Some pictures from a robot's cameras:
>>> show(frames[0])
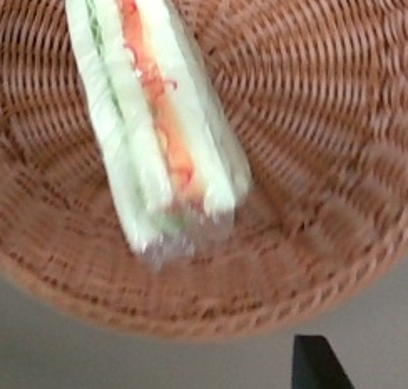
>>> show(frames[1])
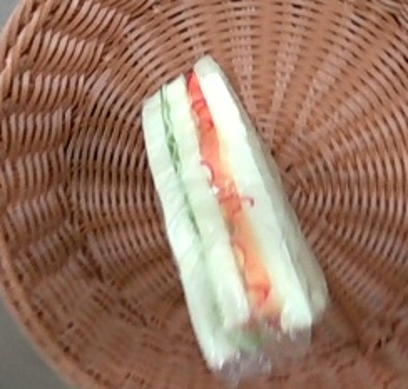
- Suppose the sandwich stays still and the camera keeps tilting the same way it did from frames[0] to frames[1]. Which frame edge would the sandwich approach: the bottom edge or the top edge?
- The bottom edge.
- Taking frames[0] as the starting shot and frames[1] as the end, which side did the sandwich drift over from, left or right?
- Left.
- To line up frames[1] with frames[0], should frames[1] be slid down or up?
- Up.
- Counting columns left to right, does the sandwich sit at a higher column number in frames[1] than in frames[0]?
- Yes.
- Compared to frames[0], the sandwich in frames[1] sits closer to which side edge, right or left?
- Right.
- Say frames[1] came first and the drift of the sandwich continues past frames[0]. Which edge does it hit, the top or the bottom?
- The top.
